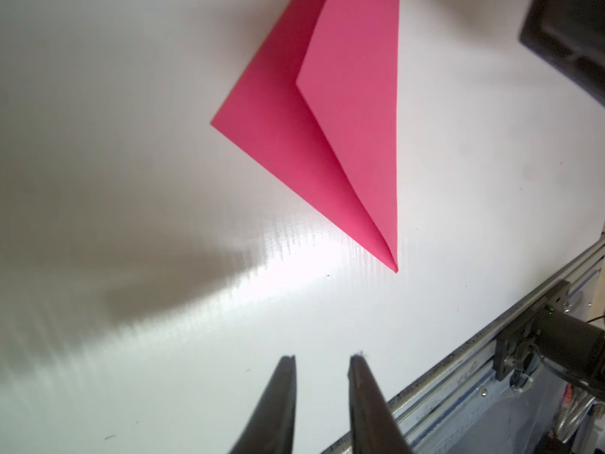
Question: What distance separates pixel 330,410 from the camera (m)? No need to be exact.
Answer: Approximately 0.19 m.

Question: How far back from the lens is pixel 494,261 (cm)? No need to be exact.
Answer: About 25 cm from the camera.

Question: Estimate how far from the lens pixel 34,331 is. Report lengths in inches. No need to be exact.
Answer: 4 in.

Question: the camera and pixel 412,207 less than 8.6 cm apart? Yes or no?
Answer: no

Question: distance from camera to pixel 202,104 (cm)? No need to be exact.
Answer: It's about 11 cm away.

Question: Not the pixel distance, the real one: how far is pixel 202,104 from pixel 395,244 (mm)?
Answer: About 140 mm apart.

